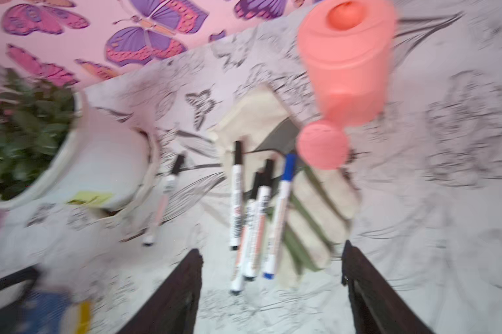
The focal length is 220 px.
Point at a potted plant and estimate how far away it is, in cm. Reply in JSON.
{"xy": [45, 147], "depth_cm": 24.4}
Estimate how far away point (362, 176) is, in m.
0.27
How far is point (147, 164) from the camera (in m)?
0.39
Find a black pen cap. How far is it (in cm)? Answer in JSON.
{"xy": [257, 175], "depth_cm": 30.0}
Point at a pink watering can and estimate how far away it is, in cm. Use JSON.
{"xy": [347, 28], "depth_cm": 22.2}
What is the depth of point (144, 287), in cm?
31.5
